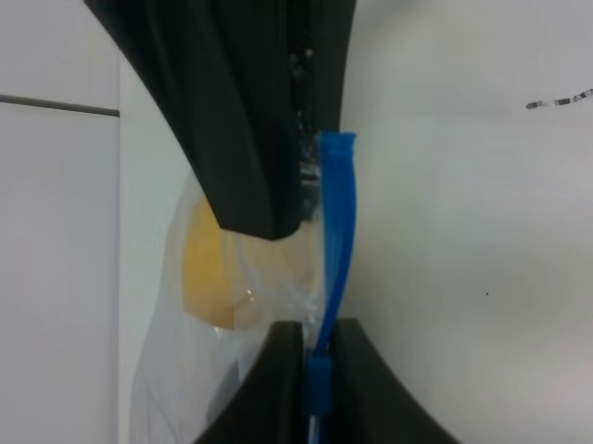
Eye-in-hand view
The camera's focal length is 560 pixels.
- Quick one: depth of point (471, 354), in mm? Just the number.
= 201
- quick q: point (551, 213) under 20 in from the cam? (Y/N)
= Y
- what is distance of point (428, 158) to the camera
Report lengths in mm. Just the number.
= 212
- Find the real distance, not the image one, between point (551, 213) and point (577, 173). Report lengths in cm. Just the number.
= 1.5
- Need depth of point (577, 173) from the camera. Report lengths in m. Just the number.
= 0.176
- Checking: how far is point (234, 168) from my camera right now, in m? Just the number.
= 0.107
